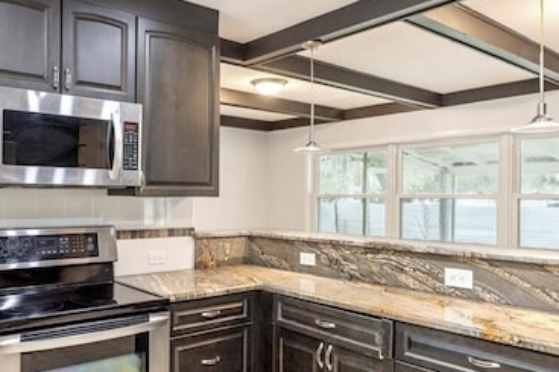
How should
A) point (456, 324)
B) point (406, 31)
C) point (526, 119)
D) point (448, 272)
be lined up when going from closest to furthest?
point (456, 324)
point (448, 272)
point (406, 31)
point (526, 119)

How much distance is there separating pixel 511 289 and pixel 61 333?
1.96 metres

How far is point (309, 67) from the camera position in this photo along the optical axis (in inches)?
155

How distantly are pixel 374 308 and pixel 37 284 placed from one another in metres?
1.62

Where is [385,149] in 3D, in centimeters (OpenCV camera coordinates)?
(123, -44, 617)

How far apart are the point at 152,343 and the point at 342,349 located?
0.88 meters

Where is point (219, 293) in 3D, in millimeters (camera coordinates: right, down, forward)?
(-317, 555, 2522)

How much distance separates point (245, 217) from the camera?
7.27 meters

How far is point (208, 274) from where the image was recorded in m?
2.97

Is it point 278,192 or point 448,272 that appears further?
point 278,192

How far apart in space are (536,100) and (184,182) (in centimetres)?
365

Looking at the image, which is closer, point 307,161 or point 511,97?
point 511,97

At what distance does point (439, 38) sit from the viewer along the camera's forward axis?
11.6ft

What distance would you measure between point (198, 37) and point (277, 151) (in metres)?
4.69

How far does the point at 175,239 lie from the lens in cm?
303

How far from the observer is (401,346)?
7.11 ft

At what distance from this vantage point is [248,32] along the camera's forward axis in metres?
3.11

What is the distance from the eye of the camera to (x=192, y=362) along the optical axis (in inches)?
95.9

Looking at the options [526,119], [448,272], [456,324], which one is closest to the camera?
[456,324]

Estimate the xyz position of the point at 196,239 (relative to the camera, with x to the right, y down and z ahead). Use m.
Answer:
(-0.55, 0.34, 3.15)

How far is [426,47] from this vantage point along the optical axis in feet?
12.3

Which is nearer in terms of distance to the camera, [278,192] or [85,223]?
[85,223]

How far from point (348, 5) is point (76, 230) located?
187 centimetres
